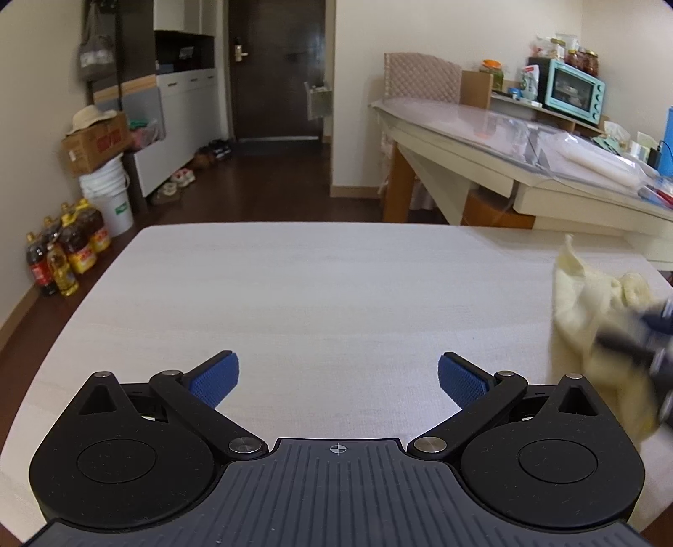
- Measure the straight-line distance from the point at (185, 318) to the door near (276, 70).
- roughly 325.6 centimetres
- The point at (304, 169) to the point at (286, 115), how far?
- roughly 101.2 centimetres
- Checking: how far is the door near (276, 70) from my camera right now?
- roughly 264.0 centimetres
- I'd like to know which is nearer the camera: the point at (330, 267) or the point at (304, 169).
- the point at (330, 267)
